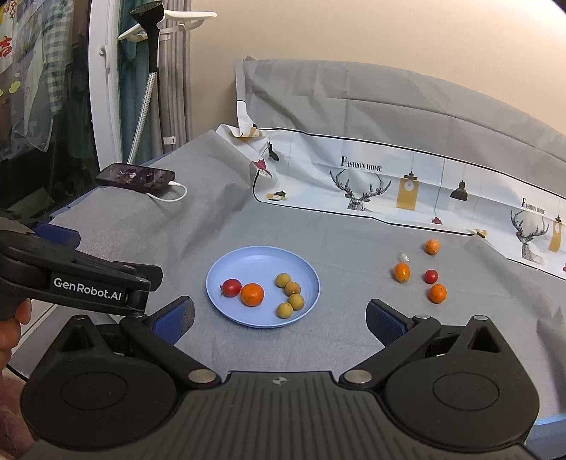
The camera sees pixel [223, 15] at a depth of 815 mm.
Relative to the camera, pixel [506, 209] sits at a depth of 612 mm.
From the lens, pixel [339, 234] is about 650 mm away.
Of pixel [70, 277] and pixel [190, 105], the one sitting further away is pixel [190, 105].
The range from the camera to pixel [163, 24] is 609 mm.
